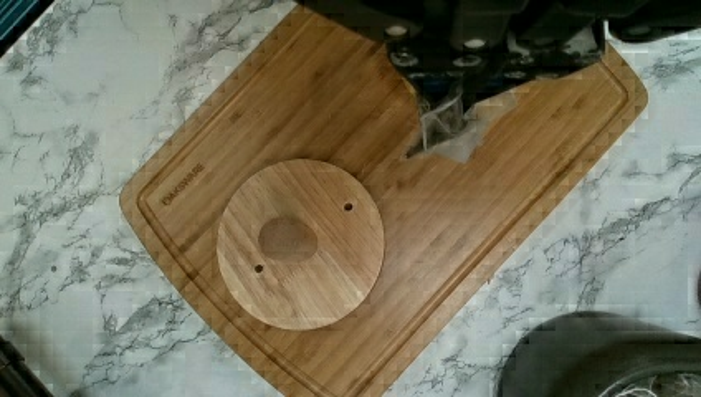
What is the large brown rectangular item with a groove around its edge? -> It is a wooden cutting board.
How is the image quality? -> Slightly soft, with blocky compression
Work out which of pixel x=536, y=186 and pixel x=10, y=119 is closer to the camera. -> Pixel x=536, y=186
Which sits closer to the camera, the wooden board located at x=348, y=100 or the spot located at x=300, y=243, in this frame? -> The spot located at x=300, y=243
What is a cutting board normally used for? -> Chopping and slicing food
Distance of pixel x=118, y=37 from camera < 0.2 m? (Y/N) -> N
